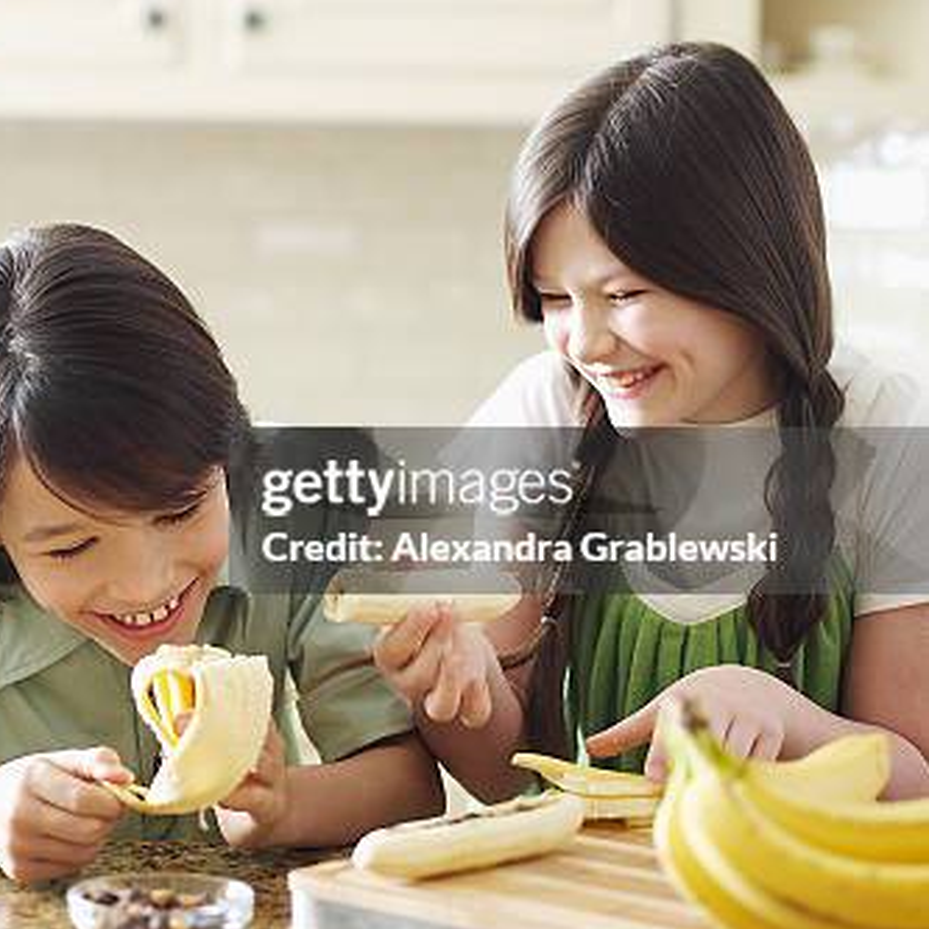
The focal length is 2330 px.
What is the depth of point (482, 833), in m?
1.063
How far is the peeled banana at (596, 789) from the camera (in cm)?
116.7
